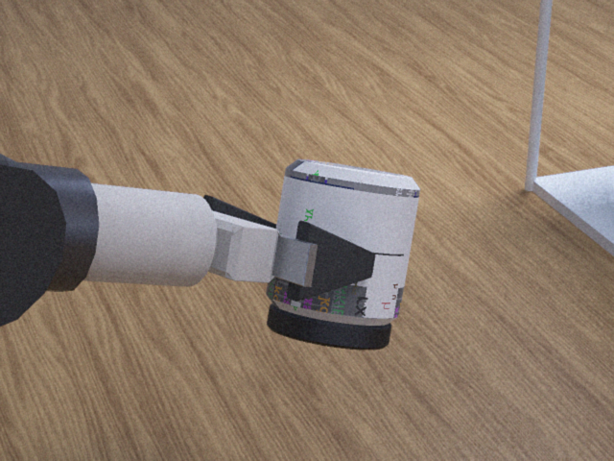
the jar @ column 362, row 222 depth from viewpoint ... 79 centimetres
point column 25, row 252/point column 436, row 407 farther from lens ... point column 436, row 407
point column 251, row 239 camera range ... 74 centimetres
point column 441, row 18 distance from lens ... 212 centimetres
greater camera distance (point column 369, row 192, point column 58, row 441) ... point column 58, row 441
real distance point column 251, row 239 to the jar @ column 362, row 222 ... 8 centimetres
